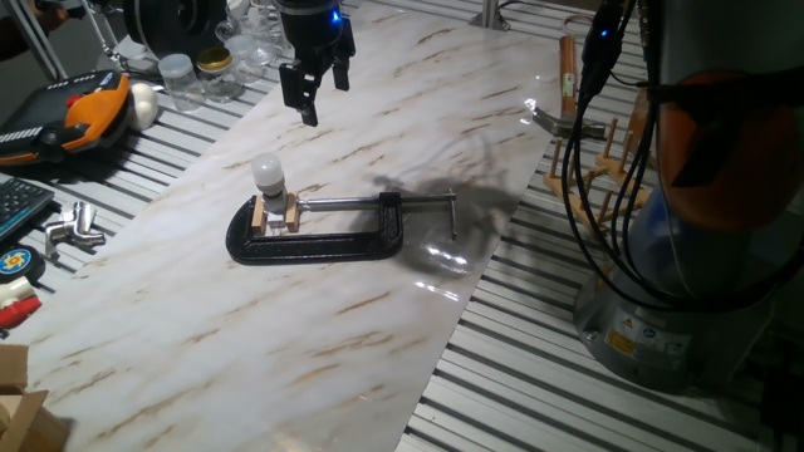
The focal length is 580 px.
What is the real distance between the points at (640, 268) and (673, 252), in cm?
4.1
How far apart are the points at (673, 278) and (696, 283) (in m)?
0.023
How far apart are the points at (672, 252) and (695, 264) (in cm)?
2.6
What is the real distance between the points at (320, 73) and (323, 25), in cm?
7.1
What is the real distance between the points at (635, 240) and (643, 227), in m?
0.018
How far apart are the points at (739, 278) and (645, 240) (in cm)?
10.5
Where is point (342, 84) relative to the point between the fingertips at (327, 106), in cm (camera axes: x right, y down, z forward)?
2.0, -3.5, 1.8
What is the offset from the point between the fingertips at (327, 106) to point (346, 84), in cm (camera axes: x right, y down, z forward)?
2.6, -3.4, 1.4
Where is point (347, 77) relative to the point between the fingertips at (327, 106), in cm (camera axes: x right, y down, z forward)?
2.8, -4.3, 0.5
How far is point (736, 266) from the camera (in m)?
0.639
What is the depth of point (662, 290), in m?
0.659
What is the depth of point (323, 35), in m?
0.712
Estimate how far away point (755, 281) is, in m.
0.650
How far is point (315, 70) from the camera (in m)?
0.753
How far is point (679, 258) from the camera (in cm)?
65.3
